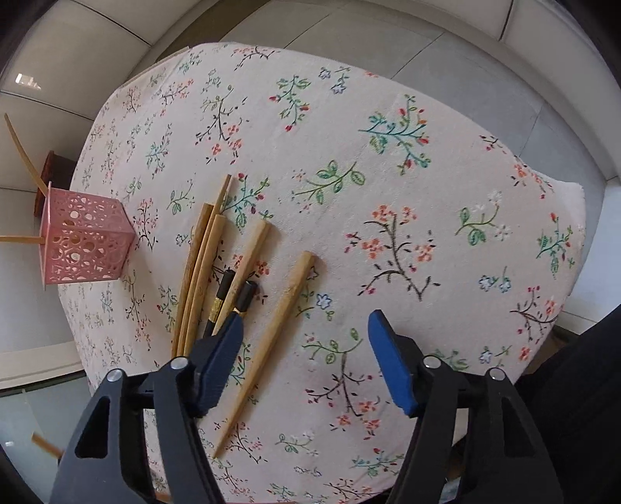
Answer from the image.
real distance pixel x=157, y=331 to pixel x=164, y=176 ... 5.8 in
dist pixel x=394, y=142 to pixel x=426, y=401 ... 5.3 in
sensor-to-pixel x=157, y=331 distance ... 7.4 in
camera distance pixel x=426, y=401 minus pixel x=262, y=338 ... -3.6 in
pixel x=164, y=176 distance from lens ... 7.3 in
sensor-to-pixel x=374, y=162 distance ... 5.1 in
